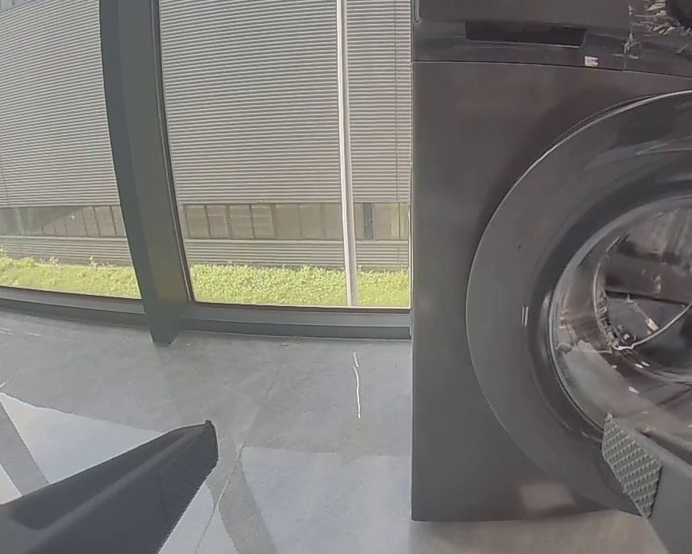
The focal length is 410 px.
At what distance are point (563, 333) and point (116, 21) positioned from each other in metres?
1.157

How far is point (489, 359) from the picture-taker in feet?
1.490

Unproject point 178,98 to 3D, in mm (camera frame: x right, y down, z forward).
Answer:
(-483, -484, 1062)

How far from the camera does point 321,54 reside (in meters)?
0.955

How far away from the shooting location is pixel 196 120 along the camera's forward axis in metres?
1.081

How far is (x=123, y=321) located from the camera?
4.396 feet

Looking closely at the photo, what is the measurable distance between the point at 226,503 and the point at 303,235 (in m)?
0.711

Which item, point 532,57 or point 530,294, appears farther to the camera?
point 530,294

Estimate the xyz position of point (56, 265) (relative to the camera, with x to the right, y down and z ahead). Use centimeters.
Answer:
(-107.9, -1.4, 139.0)

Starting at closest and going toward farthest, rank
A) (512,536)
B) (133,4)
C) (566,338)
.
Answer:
1. (566,338)
2. (512,536)
3. (133,4)

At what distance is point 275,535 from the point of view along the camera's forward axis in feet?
2.217

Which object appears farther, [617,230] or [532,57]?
[617,230]

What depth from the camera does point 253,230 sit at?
119.8 centimetres

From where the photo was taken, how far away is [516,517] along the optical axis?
62.6cm

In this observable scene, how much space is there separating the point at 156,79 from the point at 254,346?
0.812 m

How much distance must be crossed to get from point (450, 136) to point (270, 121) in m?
0.786

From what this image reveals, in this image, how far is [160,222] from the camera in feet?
3.787

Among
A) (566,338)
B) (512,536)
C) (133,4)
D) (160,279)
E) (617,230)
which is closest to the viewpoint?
(617,230)

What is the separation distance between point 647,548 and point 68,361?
1.500 meters

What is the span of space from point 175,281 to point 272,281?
301 mm

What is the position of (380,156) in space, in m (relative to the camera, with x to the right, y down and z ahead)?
(0.088, -0.314, 1.044)

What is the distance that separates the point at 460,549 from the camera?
618 millimetres
